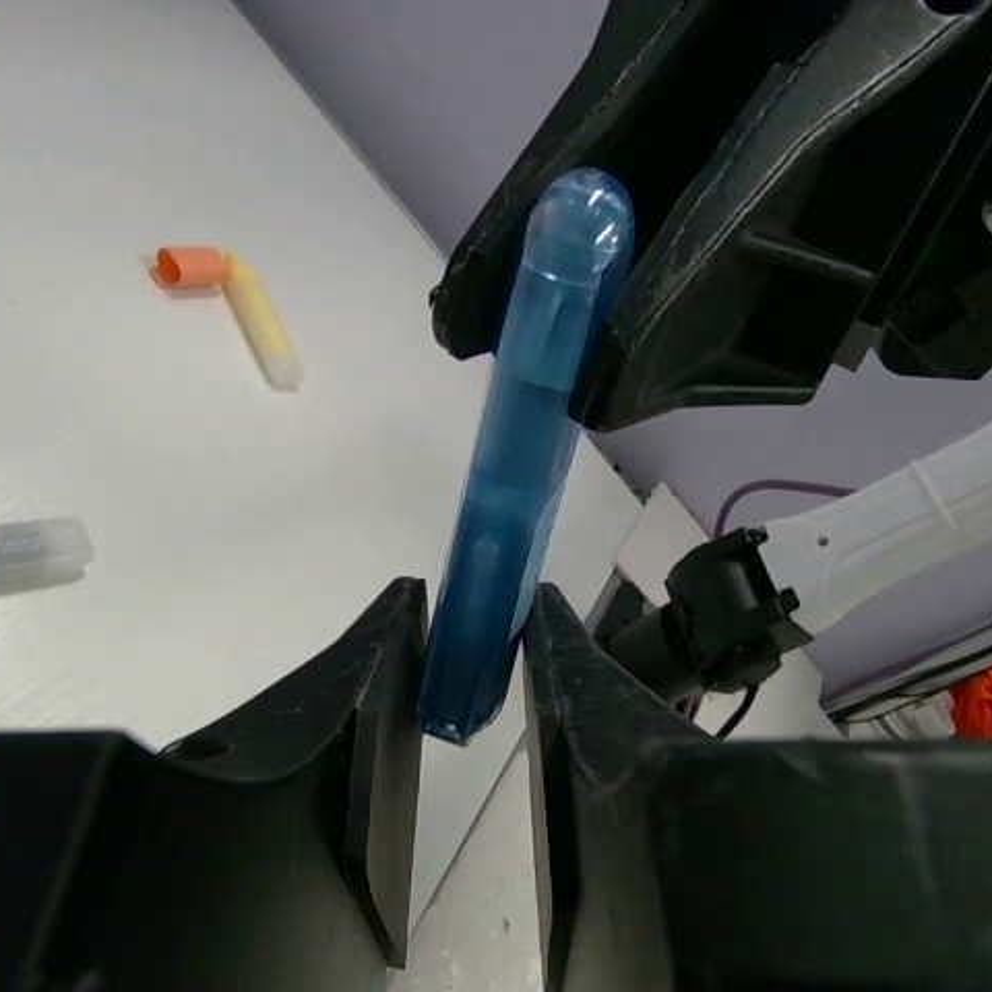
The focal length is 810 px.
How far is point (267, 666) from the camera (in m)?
0.380
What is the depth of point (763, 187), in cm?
9.4
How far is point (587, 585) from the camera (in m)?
0.628
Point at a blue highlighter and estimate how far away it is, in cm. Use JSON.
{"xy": [581, 226], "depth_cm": 8.7}
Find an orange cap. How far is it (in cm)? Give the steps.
Position in the image: (182, 267)
Opposite edges: (153, 267), (228, 267)
Span in the image = 228 − 153 = 75 px
Physical span ≈ 4.3 cm
Depth = focal length × physical span ÷ span in the image = 810 × 4.3 ÷ 75 = 46.4 cm
